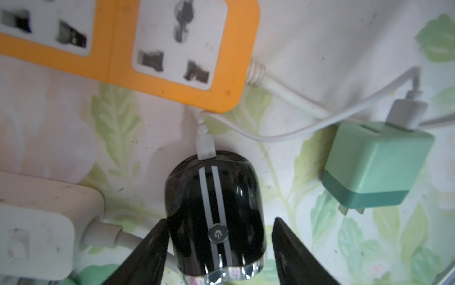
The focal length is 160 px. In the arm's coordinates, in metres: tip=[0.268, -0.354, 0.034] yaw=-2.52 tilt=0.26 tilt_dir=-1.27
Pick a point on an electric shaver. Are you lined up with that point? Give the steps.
Electric shaver: at (214, 222)
Where the gripper would land: (222, 228)
Gap right in the picture ≈ -0.006 m
Gap up in the picture ≈ 0.016 m
Picture right, in the arm's axes = (cos(yaw), sin(yaw)) = (cos(-2.52), sin(-2.52)) = (-0.813, -0.582)
Picture up, in the arm's axes = (-sin(yaw), cos(yaw)) = (0.582, -0.813)
Move = gap right * picture right + gap up * picture up = -0.006 * (-0.813, -0.582) + 0.016 * (0.582, -0.813) = (0.014, -0.010) m
Target = tip + move = (0.268, -0.354) + (0.014, -0.010) = (0.282, -0.364) m
Length of the move = sqrt(0.014^2 + (-0.010)^2) = 0.017 m
Lined up (within 0.02 m)? 0.017 < 0.02, so yes
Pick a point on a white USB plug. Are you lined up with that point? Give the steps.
White USB plug: at (205, 145)
Where the gripper would land: (222, 228)
Gap right in the picture ≈ -0.009 m
Gap up in the picture ≈ 0.046 m
Picture right, in the arm's axes = (cos(yaw), sin(yaw)) = (cos(-2.52), sin(-2.52)) = (-0.813, -0.582)
Picture up, in the arm's axes = (-sin(yaw), cos(yaw)) = (0.582, -0.813)
Move = gap right * picture right + gap up * picture up = -0.009 * (-0.813, -0.582) + 0.046 * (0.582, -0.813) = (0.034, -0.032) m
Target = tip + move = (0.268, -0.354) + (0.034, -0.032) = (0.302, -0.386) m
Length of the move = sqrt(0.034^2 + (-0.032)^2) = 0.047 m
Lined up (within 0.02 m)? 0.047 >= 0.02, so no
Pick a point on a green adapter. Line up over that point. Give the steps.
Green adapter: at (374, 163)
Where the gripper would land: (222, 228)
Gap right in the picture ≈ 0.085 m
Gap up in the picture ≈ 0.038 m
Picture right, in the arm's axes = (cos(yaw), sin(yaw)) = (cos(-2.52), sin(-2.52)) = (-0.813, -0.582)
Picture up, in the arm's axes = (-sin(yaw), cos(yaw)) = (0.582, -0.813)
Move = gap right * picture right + gap up * picture up = 0.085 * (-0.813, -0.582) + 0.038 * (0.582, -0.813) = (-0.047, -0.080) m
Target = tip + move = (0.268, -0.354) + (-0.047, -0.080) = (0.221, -0.434) m
Length of the move = sqrt((-0.047)^2 + (-0.080)^2) = 0.093 m
Lined up before the move (within 0.02 m)? 0.093 >= 0.02, so no
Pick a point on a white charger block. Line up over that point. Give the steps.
White charger block: at (37, 234)
Where the gripper would land: (222, 228)
Gap right in the picture ≈ -0.097 m
Gap up in the picture ≈ 0.008 m, after correcting for the viewing angle (in raw pixels, the point is below the landing spot)
Picture right, in the arm's axes = (cos(yaw), sin(yaw)) = (cos(-2.52), sin(-2.52)) = (-0.813, -0.582)
Picture up, in the arm's axes = (-sin(yaw), cos(yaw)) = (0.582, -0.813)
Move = gap right * picture right + gap up * picture up = -0.097 * (-0.813, -0.582) + 0.008 * (0.582, -0.813) = (0.084, 0.050) m
Target = tip + move = (0.268, -0.354) + (0.084, 0.050) = (0.352, -0.304) m
Length of the move = sqrt(0.084^2 + 0.050^2) = 0.098 m
Lined up before the move (within 0.02 m)? 0.098 >= 0.02, so no
